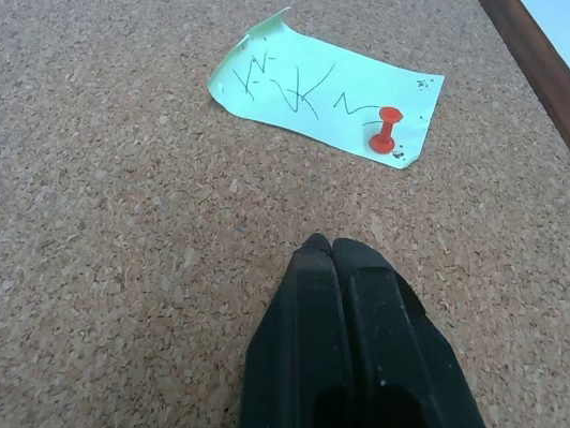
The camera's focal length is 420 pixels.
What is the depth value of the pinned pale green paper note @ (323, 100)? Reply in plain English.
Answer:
In this image, the depth of the pinned pale green paper note @ (323, 100) is roughly 14.7 centimeters.
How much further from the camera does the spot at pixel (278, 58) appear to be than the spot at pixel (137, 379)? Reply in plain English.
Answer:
How much farther the spot at pixel (278, 58) is than the spot at pixel (137, 379) from the camera: 7.1 centimeters.
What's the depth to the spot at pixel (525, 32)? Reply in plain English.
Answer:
In camera coordinates, the spot at pixel (525, 32) has a depth of 18.0 centimeters.
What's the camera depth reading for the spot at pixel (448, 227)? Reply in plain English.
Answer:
From the look of it, the spot at pixel (448, 227) is 11.6 centimeters from the camera.
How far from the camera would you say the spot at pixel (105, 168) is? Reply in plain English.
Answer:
The picture puts the spot at pixel (105, 168) at a depth of 12.4 centimeters.
